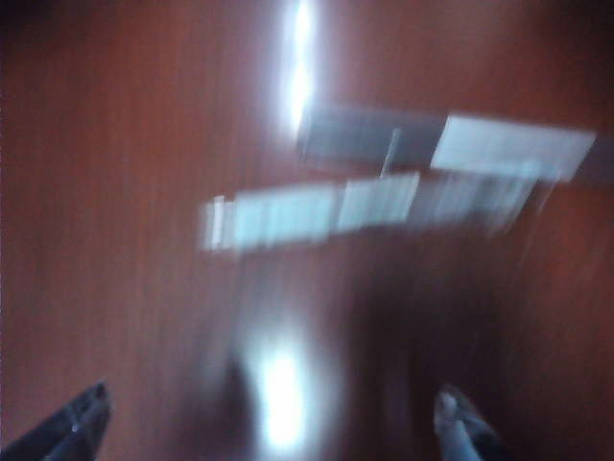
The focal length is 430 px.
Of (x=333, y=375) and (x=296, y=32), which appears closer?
(x=333, y=375)

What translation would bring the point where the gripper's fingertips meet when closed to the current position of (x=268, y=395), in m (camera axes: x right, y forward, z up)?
(-0.009, 0.074, -0.025)

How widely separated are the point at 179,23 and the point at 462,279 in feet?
0.660

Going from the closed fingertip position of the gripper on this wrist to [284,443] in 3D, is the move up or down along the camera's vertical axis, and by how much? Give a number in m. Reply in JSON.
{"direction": "down", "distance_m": 0.041}

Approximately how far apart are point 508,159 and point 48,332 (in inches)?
8.37

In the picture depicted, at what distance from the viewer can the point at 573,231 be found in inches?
7.06

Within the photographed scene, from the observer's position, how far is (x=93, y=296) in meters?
0.190

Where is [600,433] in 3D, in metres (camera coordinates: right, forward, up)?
(0.101, 0.153, -0.071)

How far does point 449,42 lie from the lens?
8.68 inches

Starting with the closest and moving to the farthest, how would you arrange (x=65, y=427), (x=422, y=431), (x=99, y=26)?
(x=65, y=427) → (x=422, y=431) → (x=99, y=26)

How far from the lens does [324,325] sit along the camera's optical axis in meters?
0.176

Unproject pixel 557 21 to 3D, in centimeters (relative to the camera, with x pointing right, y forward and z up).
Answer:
(12.1, 21.8, 10.5)

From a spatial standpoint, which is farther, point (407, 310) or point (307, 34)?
point (307, 34)

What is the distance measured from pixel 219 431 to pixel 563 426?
0.412ft

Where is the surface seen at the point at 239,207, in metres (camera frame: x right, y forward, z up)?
(-0.034, 0.198, 0.011)

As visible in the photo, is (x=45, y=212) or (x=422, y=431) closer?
(x=422, y=431)

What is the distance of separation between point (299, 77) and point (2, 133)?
6.18 inches

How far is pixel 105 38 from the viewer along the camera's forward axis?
243mm

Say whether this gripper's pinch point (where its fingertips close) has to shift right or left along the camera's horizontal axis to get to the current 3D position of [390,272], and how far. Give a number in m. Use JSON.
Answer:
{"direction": "right", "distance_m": 0.041}

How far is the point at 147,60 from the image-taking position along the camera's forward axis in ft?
0.770

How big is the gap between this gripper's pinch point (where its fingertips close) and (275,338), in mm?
81

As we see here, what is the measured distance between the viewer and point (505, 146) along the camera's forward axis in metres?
0.196

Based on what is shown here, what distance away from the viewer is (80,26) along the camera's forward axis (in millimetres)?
248

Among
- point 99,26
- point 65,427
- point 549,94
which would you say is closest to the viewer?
point 65,427

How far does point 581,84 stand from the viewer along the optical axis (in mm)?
204

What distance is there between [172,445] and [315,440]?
0.179ft

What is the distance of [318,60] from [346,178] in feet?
0.225
